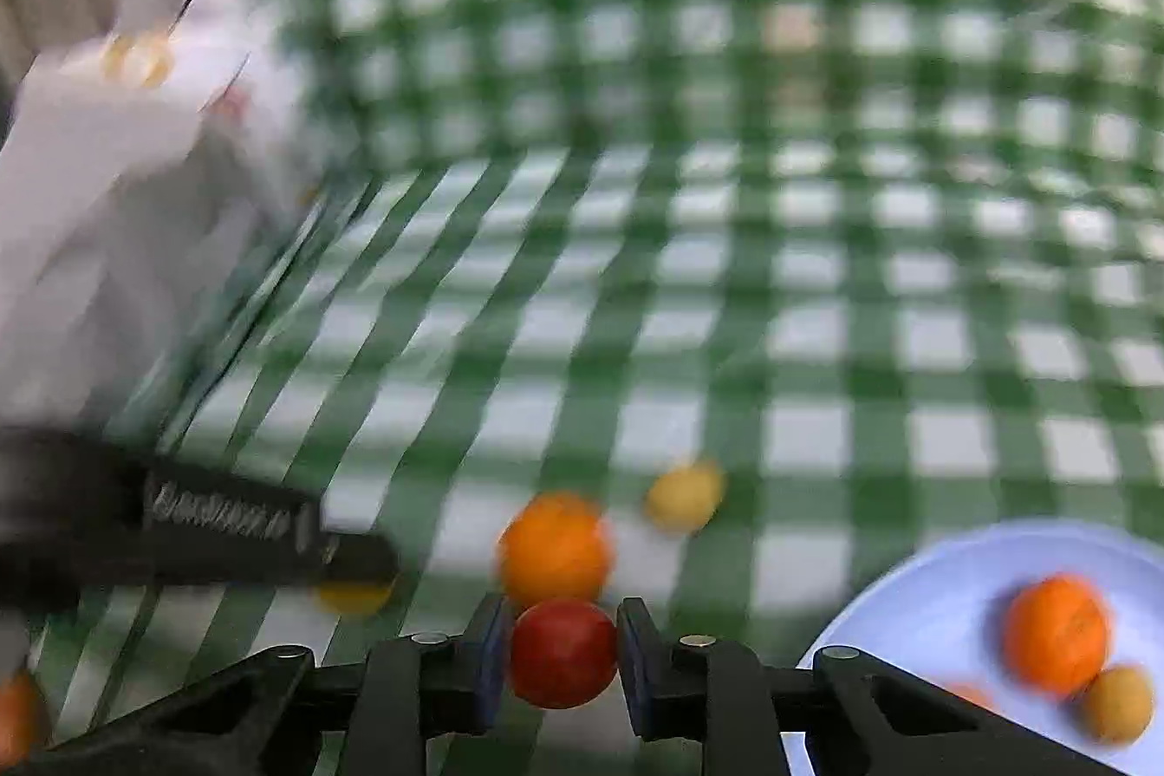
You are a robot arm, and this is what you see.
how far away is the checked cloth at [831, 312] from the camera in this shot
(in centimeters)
27.5 centimeters

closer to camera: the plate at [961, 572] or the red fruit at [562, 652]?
the red fruit

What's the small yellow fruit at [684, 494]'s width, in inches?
1.2 inches

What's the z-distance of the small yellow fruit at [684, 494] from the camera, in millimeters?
222 millimeters

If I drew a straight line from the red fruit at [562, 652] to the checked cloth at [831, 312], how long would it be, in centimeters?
22.0 centimeters

